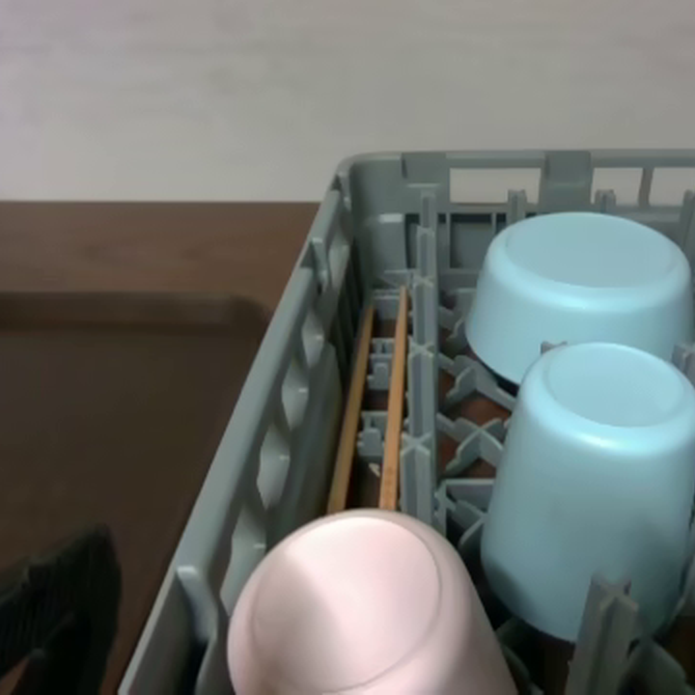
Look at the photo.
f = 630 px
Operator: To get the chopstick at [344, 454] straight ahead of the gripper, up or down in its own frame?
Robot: down
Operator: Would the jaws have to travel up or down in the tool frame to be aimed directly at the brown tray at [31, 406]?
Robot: down
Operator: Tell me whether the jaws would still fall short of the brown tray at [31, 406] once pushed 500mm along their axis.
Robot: No
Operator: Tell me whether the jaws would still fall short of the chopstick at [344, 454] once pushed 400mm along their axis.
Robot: No
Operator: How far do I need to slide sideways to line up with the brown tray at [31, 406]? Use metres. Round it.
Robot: left 0.23
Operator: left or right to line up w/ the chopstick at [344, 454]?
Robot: left
